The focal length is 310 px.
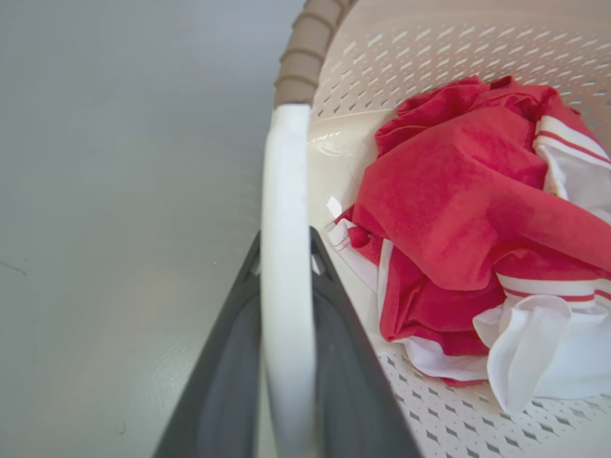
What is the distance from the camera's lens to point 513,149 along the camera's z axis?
0.585 ft

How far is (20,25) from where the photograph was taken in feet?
0.824

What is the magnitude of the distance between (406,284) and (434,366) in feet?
0.198

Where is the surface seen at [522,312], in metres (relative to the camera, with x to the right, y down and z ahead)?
(0.120, 0.046, 0.182)

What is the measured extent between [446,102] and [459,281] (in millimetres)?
109

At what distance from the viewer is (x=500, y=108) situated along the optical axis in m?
0.188

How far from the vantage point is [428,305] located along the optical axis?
0.217 meters

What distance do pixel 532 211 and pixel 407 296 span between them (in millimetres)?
89

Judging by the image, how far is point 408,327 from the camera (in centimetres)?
22.5

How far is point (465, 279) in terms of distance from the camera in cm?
18.1

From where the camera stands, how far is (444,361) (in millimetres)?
223

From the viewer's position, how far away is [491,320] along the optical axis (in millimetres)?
197

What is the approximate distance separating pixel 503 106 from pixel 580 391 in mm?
171

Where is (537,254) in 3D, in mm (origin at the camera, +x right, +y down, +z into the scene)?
(127, 14, 180)

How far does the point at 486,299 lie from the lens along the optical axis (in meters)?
0.207

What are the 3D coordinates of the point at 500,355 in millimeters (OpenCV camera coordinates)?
(108, 70, 181)
